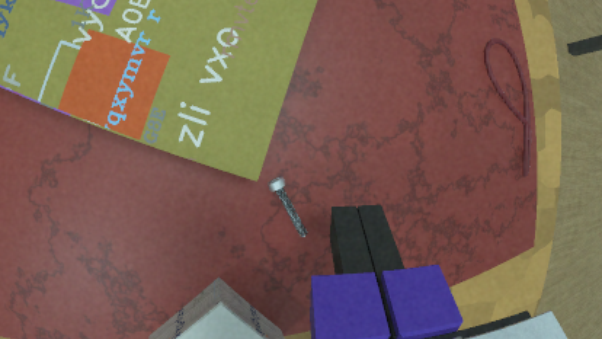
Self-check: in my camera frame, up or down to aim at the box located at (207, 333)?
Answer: down
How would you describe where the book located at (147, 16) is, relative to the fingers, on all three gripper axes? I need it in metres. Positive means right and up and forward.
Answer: -0.098, 0.086, 0.044
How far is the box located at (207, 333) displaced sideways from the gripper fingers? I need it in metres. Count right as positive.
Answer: -0.069
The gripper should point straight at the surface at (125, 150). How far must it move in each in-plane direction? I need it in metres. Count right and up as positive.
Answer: -0.116, 0.020
